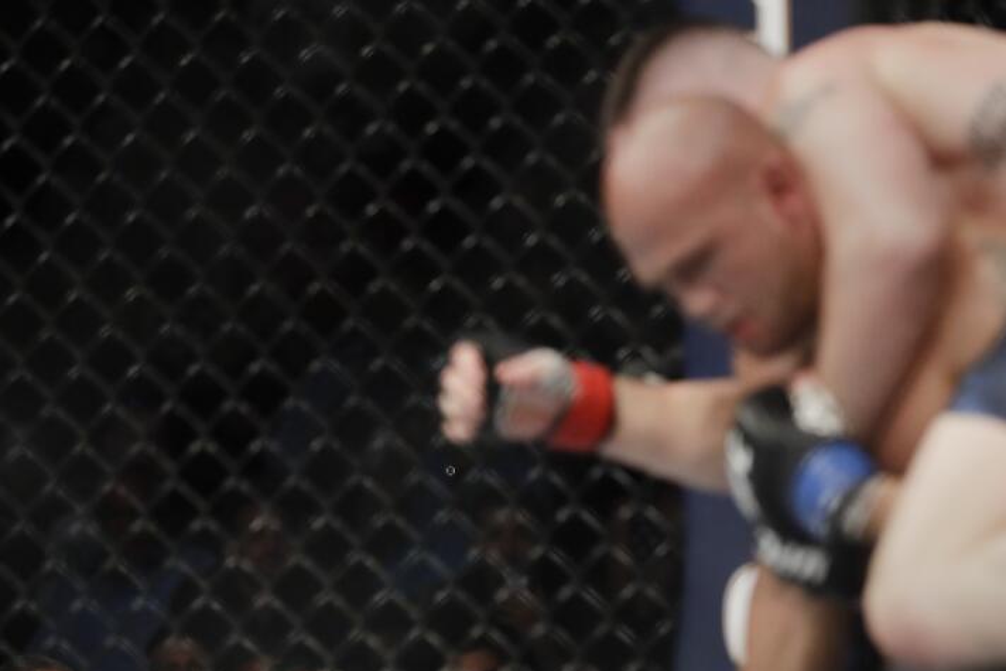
| length (the black mma glove at [800, 490]) | 0.2m |
| the black mma glove at [800, 490] depth | 2.6m |
